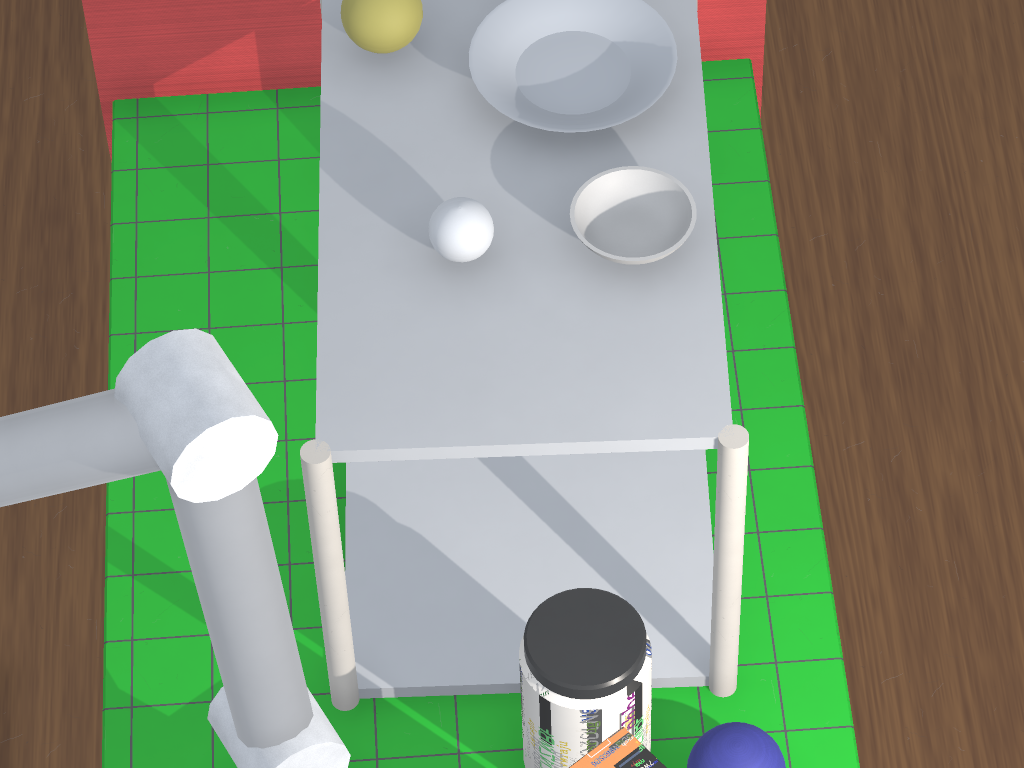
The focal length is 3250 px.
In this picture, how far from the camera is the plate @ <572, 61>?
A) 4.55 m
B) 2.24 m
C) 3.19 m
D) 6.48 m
B
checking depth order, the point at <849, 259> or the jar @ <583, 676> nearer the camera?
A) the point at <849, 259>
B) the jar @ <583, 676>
B
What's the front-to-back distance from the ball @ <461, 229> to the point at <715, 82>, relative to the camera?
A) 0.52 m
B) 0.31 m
A
